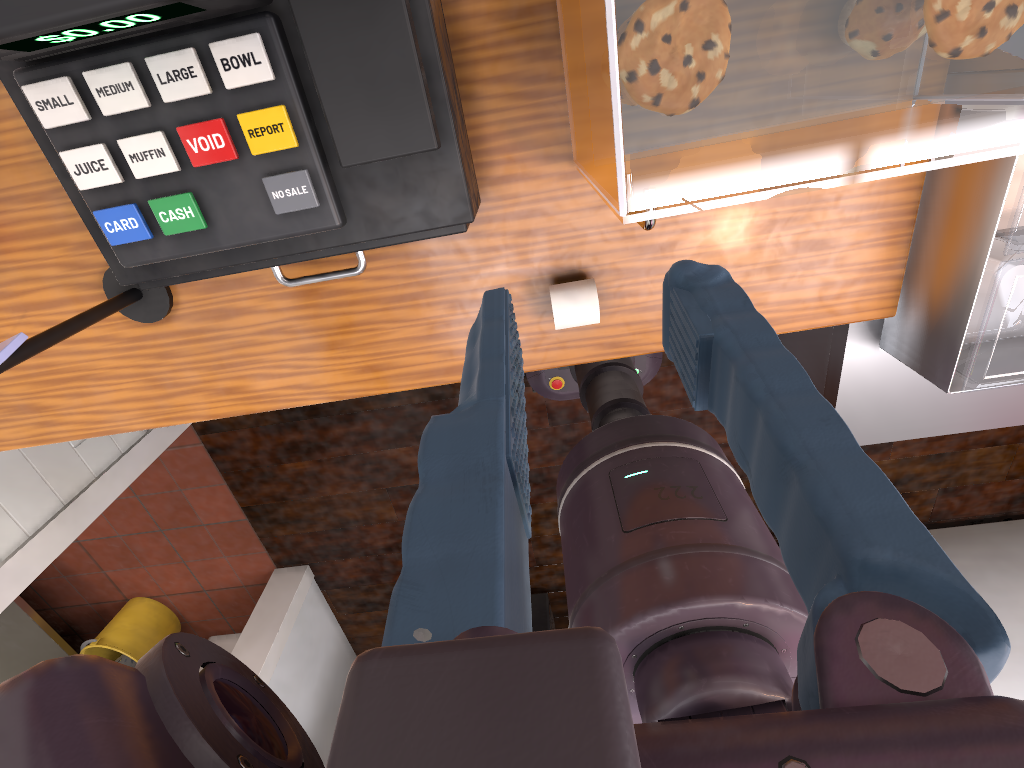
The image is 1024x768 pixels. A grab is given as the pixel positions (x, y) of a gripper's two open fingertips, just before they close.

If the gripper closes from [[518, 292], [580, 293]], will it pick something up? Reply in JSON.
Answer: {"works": false, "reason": "finger_hits_object"}

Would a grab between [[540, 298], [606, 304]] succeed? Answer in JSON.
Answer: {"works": true}

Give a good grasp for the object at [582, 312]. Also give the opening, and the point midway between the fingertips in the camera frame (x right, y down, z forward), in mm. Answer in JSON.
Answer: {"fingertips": [[542, 304], [603, 296]], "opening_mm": 74, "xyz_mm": [75, -102, 610]}

